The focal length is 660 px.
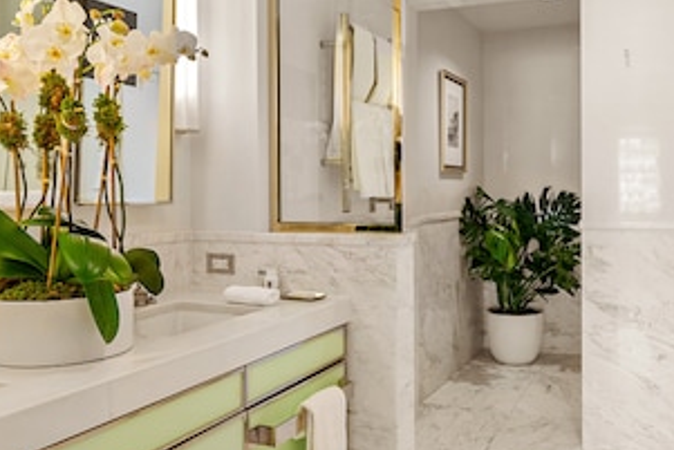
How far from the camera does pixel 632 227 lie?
120 inches

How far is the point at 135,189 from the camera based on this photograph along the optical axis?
7.24ft

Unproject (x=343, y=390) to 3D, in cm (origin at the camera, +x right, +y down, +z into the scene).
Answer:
(3, 54, 215)

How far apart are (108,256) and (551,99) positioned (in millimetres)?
4224

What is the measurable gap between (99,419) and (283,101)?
140cm

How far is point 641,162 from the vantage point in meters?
3.03

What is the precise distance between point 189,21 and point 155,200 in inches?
25.0

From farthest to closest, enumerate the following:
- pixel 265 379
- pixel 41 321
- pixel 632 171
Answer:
1. pixel 632 171
2. pixel 265 379
3. pixel 41 321

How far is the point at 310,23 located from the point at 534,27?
3.17 m

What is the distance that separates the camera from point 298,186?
7.70 ft

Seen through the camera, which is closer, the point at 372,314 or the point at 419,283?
the point at 372,314

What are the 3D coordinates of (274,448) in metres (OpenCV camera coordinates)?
(-0.16, 0.60, 1.79)

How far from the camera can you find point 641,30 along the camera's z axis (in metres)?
3.01

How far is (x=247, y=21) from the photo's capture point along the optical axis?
2350 mm

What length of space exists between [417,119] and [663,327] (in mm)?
1822

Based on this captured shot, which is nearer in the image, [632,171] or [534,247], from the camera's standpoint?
[632,171]

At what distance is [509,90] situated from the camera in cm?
509

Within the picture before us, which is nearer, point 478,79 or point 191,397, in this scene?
point 191,397

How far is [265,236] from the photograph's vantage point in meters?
2.30

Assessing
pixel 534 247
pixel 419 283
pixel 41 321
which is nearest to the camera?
pixel 41 321

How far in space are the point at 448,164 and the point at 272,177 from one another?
2235mm

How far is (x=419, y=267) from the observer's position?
384 centimetres

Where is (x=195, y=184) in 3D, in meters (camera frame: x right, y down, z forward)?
(-0.49, -0.14, 2.45)
